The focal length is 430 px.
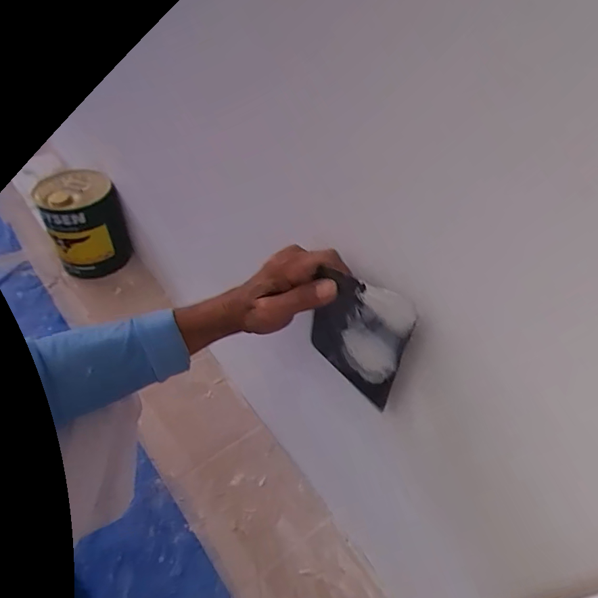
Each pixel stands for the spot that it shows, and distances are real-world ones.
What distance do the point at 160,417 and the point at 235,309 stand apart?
21.21 inches

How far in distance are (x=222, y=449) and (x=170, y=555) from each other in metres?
0.188

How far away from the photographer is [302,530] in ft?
2.414

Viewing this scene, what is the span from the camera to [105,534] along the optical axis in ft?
2.339

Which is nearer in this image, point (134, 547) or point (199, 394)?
point (134, 547)

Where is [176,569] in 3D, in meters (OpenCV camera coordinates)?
(-0.190, 0.421, 0.676)

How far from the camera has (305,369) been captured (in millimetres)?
869

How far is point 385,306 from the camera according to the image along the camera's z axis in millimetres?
347

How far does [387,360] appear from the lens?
379 mm

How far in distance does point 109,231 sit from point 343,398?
2.283 ft

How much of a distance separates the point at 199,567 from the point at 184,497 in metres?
0.115

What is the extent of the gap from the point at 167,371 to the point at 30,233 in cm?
97.0

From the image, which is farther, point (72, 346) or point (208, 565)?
point (208, 565)

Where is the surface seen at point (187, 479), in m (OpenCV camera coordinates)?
(-0.200, 0.322, 0.775)

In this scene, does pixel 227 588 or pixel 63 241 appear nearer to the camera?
pixel 227 588

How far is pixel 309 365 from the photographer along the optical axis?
34.07 inches

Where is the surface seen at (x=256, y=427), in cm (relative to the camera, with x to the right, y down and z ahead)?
(-8.4, 25.4, 86.1)

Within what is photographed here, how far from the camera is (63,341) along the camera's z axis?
41.4 centimetres

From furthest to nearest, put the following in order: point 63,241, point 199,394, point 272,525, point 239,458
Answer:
point 63,241 → point 199,394 → point 239,458 → point 272,525

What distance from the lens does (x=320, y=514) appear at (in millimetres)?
758

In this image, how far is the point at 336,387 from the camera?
840 mm

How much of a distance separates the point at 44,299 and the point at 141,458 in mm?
536

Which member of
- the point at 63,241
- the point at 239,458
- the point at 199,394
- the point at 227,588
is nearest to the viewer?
the point at 227,588
